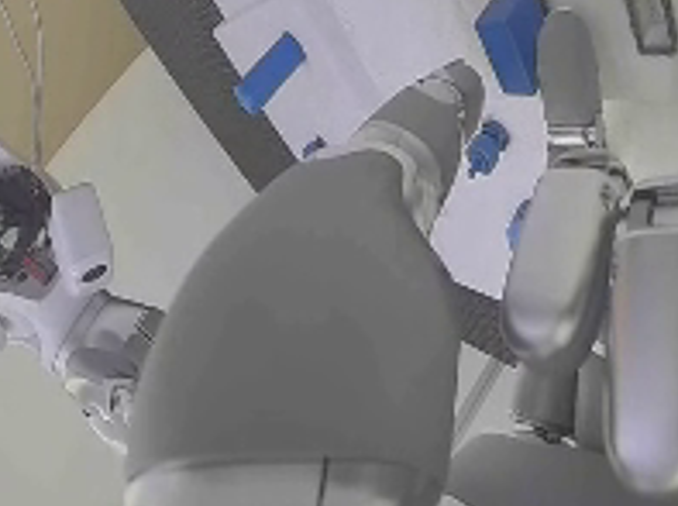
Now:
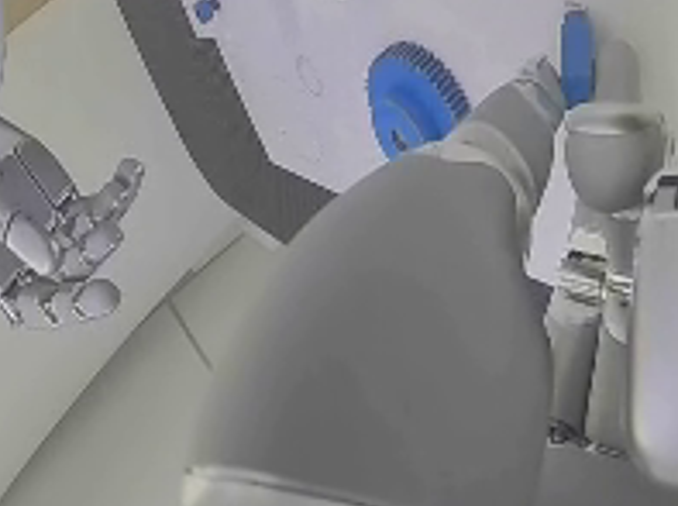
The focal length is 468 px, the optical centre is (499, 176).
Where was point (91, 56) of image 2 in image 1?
[160, 132]
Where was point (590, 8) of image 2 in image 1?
out of view
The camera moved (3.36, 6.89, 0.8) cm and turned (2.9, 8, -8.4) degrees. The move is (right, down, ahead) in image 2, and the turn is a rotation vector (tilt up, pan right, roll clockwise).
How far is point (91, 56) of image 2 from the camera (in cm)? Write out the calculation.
In image 1: (160, 132)
Lens distortion: too large to triangulate
Estimated depth ≈ 101.6 cm
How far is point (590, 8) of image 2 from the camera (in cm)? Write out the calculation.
In image 1: out of view, so can't triangulate
Estimated depth ≈ 14.0 cm
